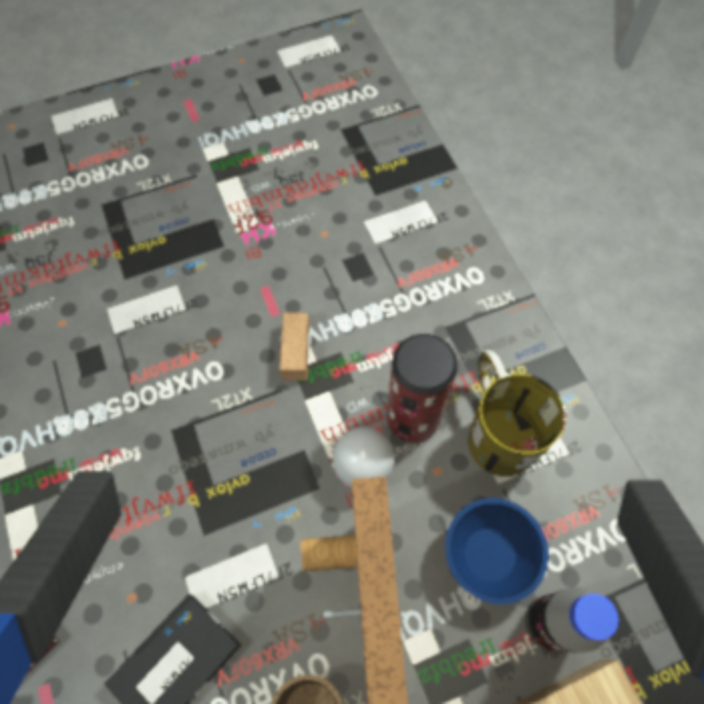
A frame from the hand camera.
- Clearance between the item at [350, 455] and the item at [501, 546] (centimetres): 6.8
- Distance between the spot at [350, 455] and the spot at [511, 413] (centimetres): 17.5
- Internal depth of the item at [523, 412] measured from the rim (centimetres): 8.1
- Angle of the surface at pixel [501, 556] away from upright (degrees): 90
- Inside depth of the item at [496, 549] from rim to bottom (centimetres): 3.1
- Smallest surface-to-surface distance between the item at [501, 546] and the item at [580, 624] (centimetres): 0.9
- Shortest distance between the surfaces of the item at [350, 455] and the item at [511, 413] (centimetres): 7.4
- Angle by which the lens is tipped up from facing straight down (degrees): 26
